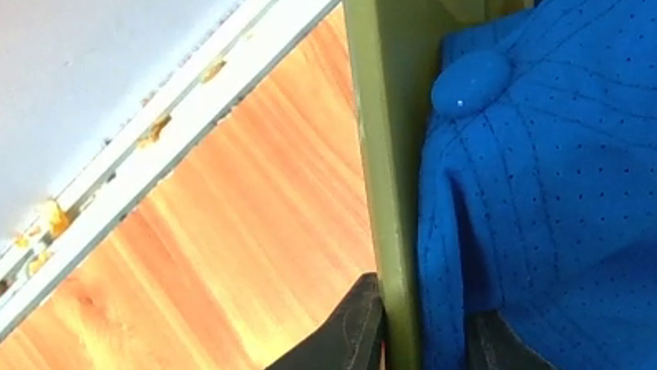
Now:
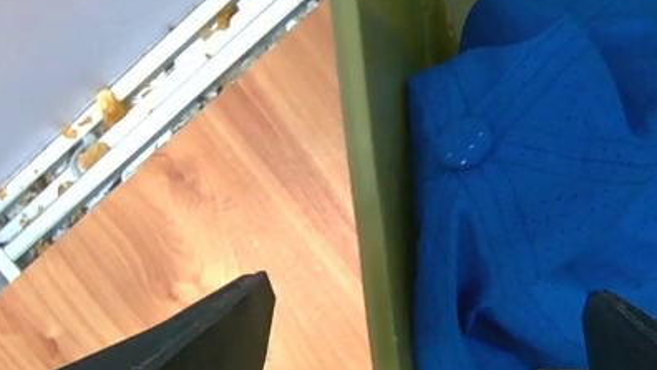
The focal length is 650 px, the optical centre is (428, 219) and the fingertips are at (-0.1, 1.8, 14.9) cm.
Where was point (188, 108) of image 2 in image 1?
[113, 225]
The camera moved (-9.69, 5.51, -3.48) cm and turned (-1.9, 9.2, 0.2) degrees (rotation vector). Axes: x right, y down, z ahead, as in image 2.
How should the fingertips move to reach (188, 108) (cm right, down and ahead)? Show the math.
Same point in image 1: (113, 225)
Lens distortion: small
Without the rotation = (113, 225) rotated by (1.9, -9.2, -0.2) degrees = (-28, 204)
Parallax in x = -28 − 188 = -216 px
Pixels from centre = -28 − 428 = -456 px
Depth = (focal length × move right − pixels from centre × move ahead) ÷ parallax = (650 × (-9.69) − (-456) × (-3.48)) ÷ (-216) = (-6298.5 − 1586.88) ÷ (-216) = -7885.38 ÷ (-216) = 36.5 cm
Right of the camera = (x − centre x) × depth ÷ focal length = (188 − 428) × 36.5 ÷ 650 = -13.5 cm
Down from the camera = (y − centre y) × depth ÷ focal length = (108 − 219) × 36.5 ÷ 650 = -6.2 cm
From the fingertips = (right, down, depth) − fingertips = (-13.5, -6.2, 36.5) − (-0.1, 1.8, 14.9) = (-13.4, -8.0, 21.6) cm
Would the fingertips close on that exact spot? no
